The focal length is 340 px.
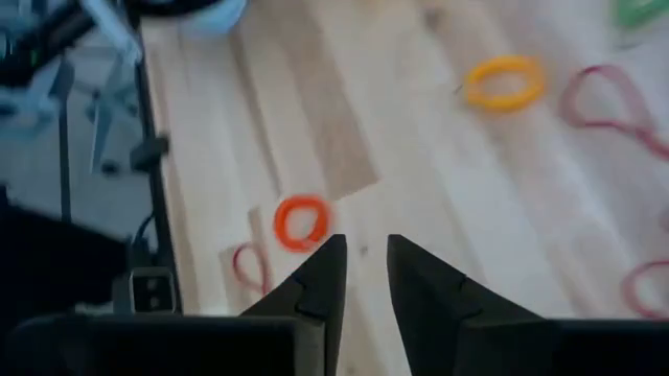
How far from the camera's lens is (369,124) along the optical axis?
301 mm

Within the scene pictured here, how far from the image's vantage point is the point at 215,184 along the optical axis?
1.162ft

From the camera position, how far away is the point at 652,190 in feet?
0.706

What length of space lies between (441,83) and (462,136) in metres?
0.051

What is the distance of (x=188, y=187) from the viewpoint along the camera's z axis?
36.7 centimetres

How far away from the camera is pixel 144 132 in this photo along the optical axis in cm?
41.4

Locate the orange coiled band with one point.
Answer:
(301, 221)

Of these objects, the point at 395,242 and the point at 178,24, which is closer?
the point at 395,242

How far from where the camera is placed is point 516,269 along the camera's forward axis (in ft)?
0.770

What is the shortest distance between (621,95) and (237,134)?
0.325m

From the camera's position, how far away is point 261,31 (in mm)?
374

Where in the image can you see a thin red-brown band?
(249, 268)

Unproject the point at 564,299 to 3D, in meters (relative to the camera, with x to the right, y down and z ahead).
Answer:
(0.151, 0.072, 0.221)

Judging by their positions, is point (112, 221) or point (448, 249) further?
point (112, 221)

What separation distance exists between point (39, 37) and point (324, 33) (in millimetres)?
499

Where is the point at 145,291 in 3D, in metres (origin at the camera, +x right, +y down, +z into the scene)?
(-0.172, 0.094, 0.308)

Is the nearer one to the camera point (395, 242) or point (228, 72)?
point (395, 242)

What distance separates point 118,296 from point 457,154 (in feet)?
1.039

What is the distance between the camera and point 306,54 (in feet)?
1.128
